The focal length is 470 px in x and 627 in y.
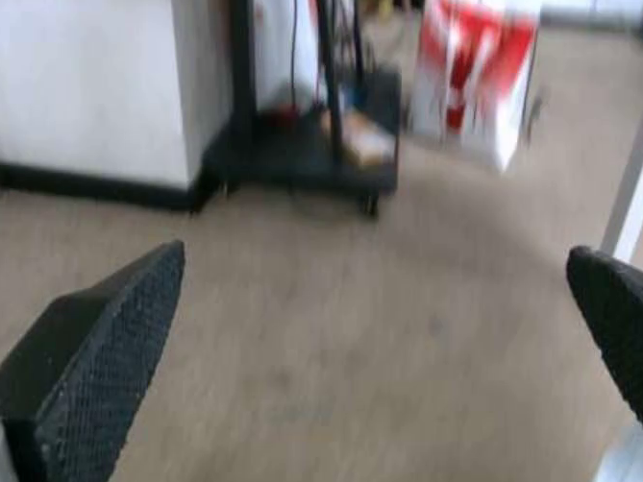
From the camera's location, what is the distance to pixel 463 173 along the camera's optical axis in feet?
3.845

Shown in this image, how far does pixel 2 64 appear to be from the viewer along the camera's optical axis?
90.7 cm

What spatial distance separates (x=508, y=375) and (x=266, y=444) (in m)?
0.369

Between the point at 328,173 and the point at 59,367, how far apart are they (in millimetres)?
901

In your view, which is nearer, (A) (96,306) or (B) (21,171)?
(A) (96,306)

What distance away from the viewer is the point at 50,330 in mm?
81

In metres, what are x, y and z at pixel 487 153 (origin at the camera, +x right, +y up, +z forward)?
(0.435, 0.172, 1.201)

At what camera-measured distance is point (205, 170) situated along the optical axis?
99.7 centimetres

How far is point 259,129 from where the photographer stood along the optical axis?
1.097m

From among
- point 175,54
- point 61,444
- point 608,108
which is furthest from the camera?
point 608,108

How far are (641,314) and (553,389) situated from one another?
2.193 feet

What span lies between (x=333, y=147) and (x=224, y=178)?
24.1 centimetres

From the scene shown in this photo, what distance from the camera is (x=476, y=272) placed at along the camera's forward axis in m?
0.877

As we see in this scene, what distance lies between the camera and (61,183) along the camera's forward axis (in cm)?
98.7

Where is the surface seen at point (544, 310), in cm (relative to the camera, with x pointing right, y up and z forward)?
(39.2, -9.2, 80.4)

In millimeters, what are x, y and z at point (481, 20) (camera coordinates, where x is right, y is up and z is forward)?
(392, 405, 1123)

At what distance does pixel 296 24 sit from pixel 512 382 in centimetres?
70.2

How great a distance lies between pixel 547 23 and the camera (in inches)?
100.77

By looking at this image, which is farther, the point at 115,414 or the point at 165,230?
the point at 165,230

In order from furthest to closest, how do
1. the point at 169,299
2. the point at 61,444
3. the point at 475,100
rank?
the point at 475,100
the point at 169,299
the point at 61,444

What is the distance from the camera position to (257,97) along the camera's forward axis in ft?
3.409

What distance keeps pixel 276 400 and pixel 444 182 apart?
65.8cm

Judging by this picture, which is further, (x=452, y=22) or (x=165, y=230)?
(x=452, y=22)
